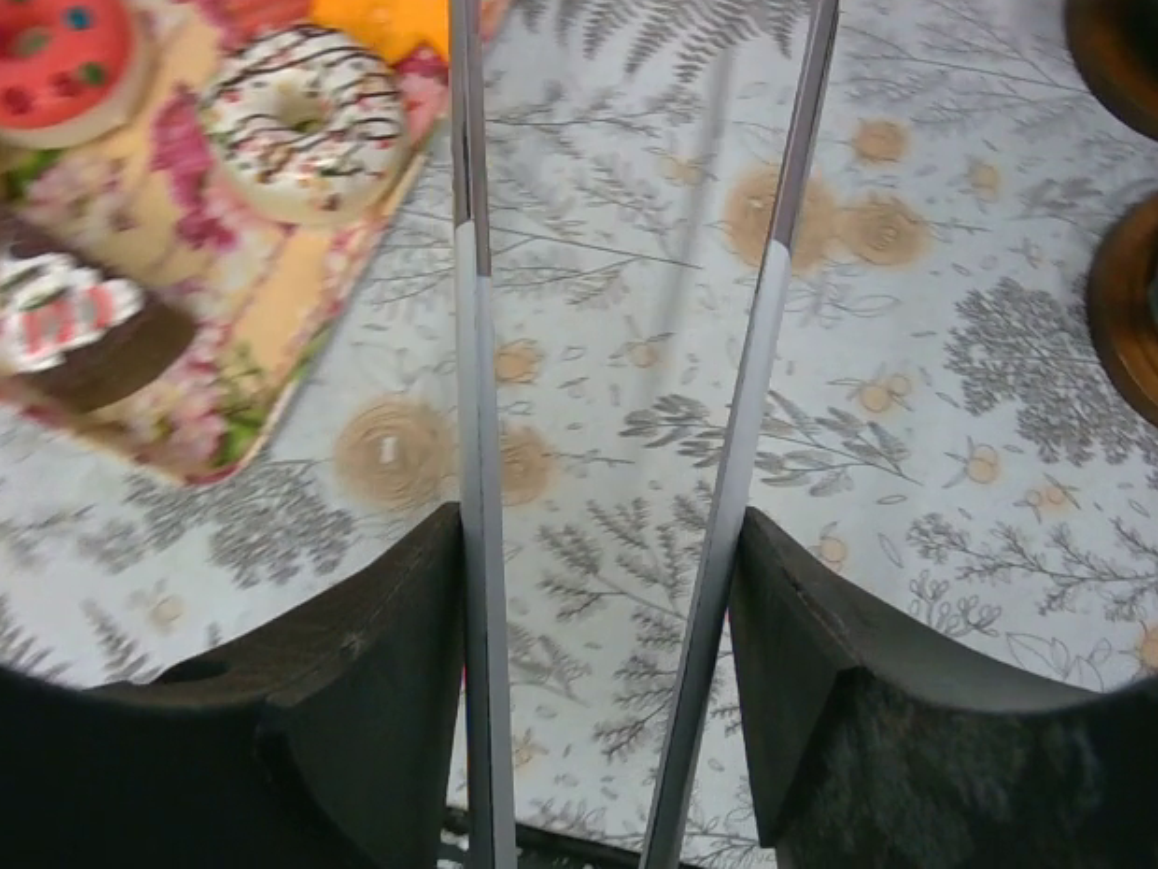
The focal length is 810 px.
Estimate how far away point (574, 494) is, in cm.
29.0
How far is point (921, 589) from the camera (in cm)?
29.2
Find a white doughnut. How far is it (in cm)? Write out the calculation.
Pixel: (303, 103)
Opposite edges: (263, 35), (354, 218)
Span in pixels = sqrt((354 - 263)^2 + (218 - 35)^2) = 204 px
Actual span ≈ 6.7 cm
Distance = focal length * actual span / span in pixels = 810 * 6.7 / 204 = 26.6 cm
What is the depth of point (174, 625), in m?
0.272
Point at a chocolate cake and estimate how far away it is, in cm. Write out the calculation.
Pixel: (88, 335)
Opposite edges: (24, 381), (94, 259)
Span in pixels = sqrt((94 - 24)^2 + (381 - 259)^2) = 141 px
Actual span ≈ 4.3 cm
Distance = focal length * actual span / span in pixels = 810 * 4.3 / 141 = 24.7 cm
